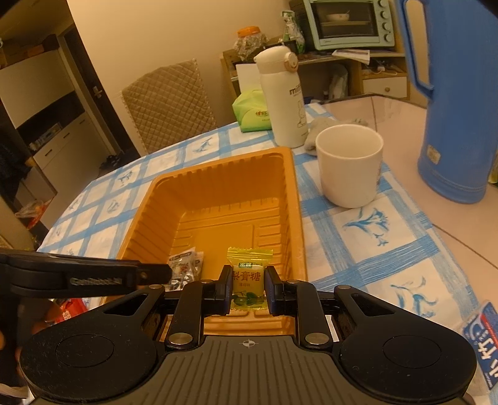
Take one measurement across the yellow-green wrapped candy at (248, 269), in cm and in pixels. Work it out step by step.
Real size ≈ 3.8 cm
Endpoints: (247, 308), (250, 248)
Apparent size = √((250 - 247)² + (308 - 248)²) = 60 px
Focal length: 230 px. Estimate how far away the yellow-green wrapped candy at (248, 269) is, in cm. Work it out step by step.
Depth = focal length · real size / apparent size = 230 · 3.8 / 60 = 14.6 cm
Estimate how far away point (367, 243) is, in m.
0.24
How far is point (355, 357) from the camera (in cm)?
4.6
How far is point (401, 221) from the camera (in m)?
0.24
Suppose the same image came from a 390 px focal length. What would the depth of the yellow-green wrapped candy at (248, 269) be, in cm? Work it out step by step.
Depth = focal length · real size / apparent size = 390 · 3.8 / 60 = 24.7 cm
